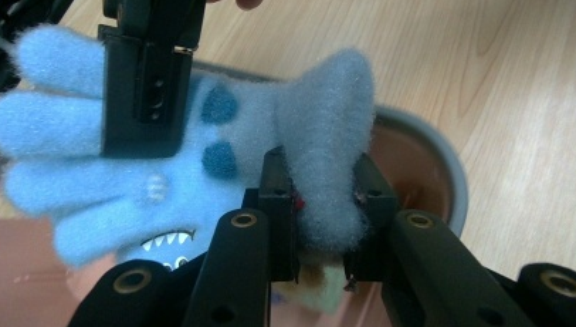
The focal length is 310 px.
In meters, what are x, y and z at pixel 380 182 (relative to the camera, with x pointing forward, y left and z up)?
(0.079, -0.024, -0.005)

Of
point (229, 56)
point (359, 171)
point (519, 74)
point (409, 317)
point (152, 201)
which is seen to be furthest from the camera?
point (229, 56)

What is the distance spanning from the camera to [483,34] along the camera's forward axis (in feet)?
0.724

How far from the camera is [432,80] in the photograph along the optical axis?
0.221 meters

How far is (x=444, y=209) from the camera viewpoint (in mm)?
121

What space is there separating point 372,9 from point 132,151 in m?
0.232

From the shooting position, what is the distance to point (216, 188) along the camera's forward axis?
0.102m

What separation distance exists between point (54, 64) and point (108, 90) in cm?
2.0

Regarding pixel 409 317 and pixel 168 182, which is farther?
pixel 168 182

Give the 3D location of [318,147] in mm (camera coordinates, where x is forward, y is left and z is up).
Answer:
(83, -8, 4)

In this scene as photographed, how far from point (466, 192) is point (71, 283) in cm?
29.2

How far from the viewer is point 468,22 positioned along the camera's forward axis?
227 millimetres

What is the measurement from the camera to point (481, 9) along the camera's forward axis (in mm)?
227

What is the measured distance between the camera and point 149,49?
0.275ft

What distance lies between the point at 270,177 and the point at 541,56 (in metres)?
0.226

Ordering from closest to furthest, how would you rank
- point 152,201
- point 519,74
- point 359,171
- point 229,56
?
point 359,171 < point 152,201 < point 519,74 < point 229,56

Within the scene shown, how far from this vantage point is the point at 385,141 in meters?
0.150

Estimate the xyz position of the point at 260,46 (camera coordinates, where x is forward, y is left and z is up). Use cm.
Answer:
(27.7, 2.5, 10.6)

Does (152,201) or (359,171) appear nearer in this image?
(359,171)

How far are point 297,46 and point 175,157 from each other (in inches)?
7.43

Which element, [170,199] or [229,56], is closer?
[170,199]

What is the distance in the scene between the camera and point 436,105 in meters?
0.215

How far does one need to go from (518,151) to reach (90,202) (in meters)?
0.230
